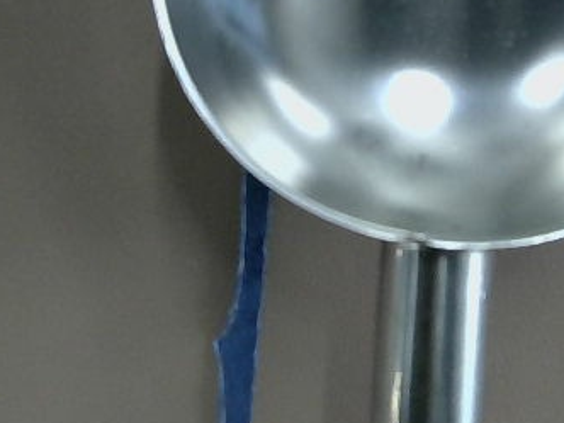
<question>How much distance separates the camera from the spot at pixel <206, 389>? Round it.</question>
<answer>~7in</answer>
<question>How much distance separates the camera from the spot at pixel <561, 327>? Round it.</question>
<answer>~7in</answer>
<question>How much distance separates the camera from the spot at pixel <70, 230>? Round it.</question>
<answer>~7in</answer>
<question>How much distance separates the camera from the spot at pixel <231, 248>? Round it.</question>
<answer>~7in</answer>
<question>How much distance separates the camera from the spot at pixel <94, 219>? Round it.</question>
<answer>~7in</answer>
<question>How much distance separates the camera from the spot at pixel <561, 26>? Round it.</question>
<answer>~6in</answer>
